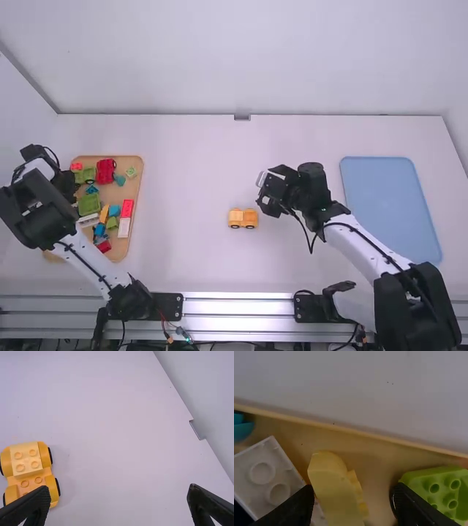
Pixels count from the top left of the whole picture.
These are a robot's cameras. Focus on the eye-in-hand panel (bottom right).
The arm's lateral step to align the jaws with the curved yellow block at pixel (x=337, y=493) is 1.0cm left.
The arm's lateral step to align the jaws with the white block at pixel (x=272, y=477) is 5.1cm left.
